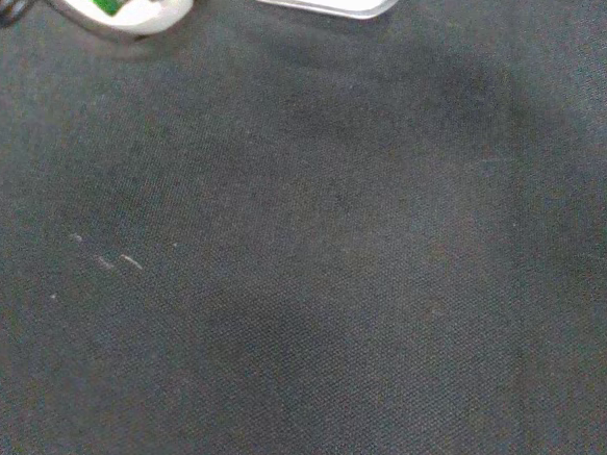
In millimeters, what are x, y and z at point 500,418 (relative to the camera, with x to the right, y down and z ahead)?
(46, 45, 150)

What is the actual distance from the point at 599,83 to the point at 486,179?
56 mm

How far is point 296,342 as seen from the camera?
0.153 metres

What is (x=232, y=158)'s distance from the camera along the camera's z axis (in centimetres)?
17.4

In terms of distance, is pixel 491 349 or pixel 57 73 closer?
pixel 491 349

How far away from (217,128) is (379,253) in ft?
0.187

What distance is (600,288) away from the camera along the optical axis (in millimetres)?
168

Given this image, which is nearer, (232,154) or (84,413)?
(84,413)

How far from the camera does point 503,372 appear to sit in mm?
155

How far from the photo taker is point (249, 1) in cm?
20.0

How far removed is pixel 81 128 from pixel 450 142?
10.3cm

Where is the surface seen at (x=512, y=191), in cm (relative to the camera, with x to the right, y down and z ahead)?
(5.9, -1.0, 17.9)

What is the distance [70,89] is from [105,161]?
0.085 ft

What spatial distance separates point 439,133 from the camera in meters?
0.185

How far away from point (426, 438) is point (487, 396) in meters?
0.019

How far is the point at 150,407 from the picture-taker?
0.468 feet

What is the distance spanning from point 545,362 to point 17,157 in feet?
0.470

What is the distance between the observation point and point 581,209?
0.179 m

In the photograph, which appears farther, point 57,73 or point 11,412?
point 57,73

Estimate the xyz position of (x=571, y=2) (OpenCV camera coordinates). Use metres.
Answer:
(0.090, -0.076, 0.215)

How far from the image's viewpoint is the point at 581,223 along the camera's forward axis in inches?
6.95
